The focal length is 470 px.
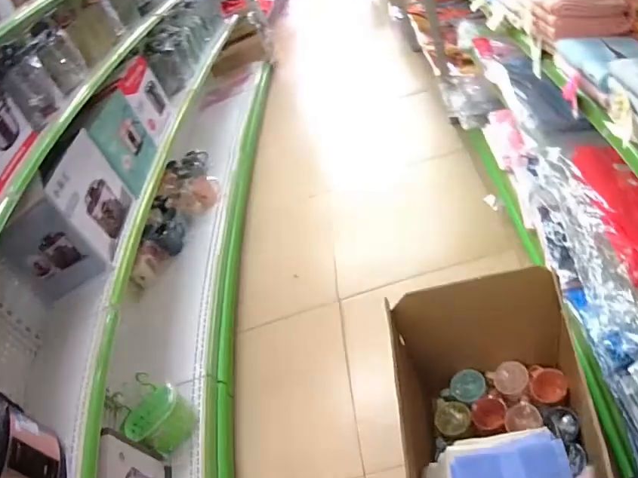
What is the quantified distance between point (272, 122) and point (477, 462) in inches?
96.70

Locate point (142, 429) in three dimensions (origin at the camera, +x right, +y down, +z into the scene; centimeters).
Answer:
(-54.2, 51.0, 121.0)

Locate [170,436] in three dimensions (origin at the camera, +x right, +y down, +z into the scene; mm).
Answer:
(-433, 503, 1151)

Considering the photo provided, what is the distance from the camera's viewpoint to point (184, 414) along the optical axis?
1158 millimetres

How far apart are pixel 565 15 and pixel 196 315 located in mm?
1345

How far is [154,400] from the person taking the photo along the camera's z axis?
3.892ft

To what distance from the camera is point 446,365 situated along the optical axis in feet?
3.455

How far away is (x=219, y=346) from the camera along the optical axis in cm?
147.0

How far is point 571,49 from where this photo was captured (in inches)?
27.92

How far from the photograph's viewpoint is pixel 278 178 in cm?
233.4

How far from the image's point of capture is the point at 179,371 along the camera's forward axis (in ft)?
4.508

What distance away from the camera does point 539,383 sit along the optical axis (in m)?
0.980

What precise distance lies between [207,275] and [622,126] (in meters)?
1.418

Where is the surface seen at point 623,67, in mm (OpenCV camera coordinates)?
(422, -277, 552)

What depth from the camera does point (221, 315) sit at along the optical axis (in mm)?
1564
